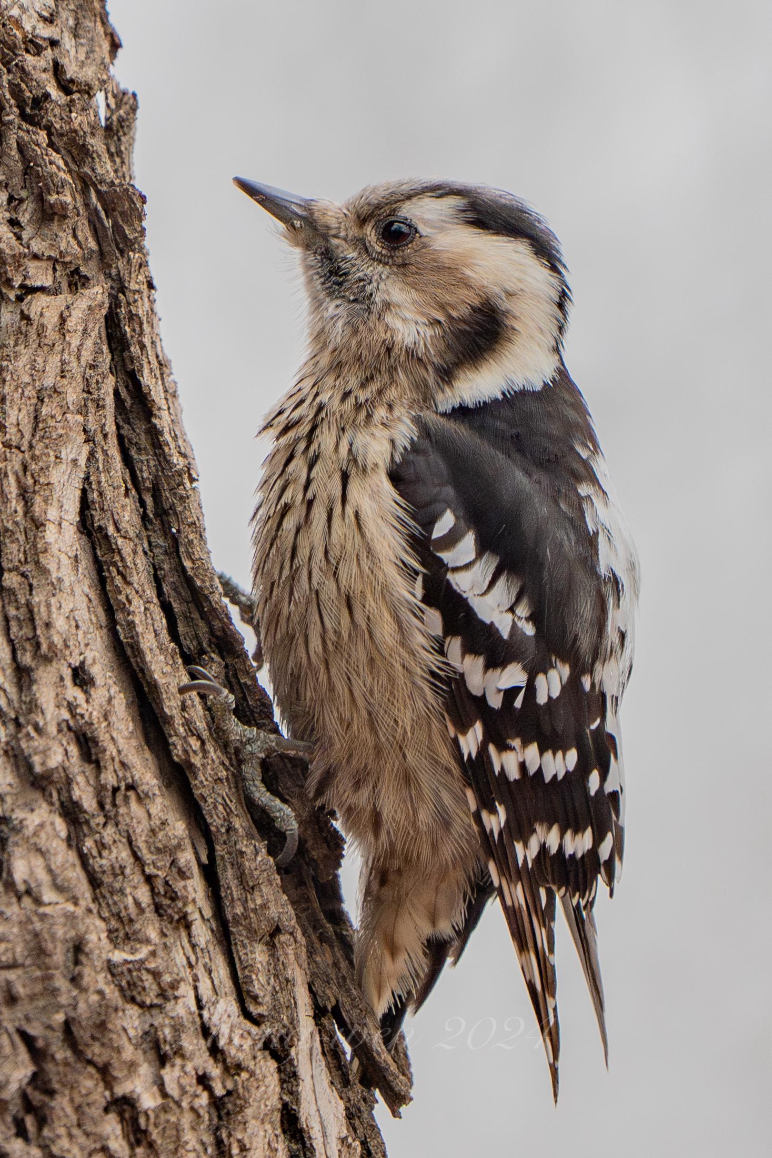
Let me know whether the woodpecker exceeds 9.6 centimeters in width. True or false? false
What's the depth of the woodpecker in this frame? about 18.5 centimeters
